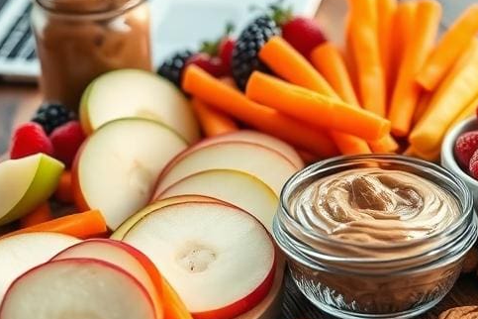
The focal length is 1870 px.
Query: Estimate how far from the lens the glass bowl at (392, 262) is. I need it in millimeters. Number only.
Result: 919
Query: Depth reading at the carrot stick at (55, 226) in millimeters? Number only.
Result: 991
